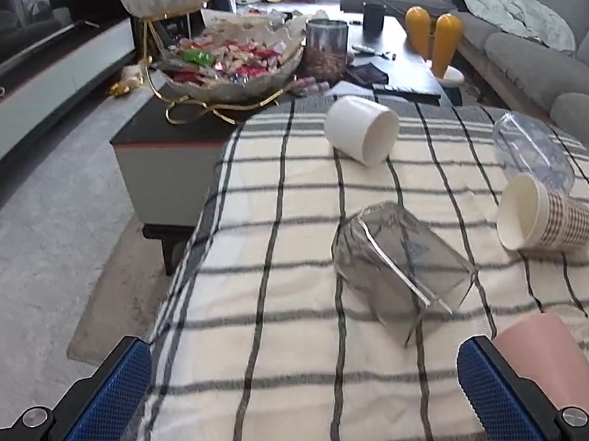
Relative to the camera, the white cup near (360, 128) sits at a depth of 367 mm.
To grasp the white cup near (360, 128), the gripper must open about 84 mm.
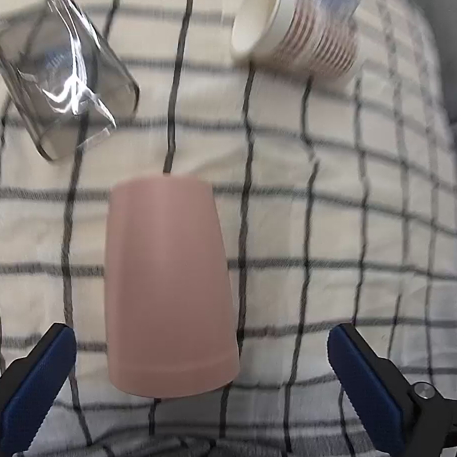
Relative to the camera, the pink cup near (170, 318) sits at a depth of 137 mm.
To grasp the pink cup near (170, 318), the gripper must open about 64 mm.
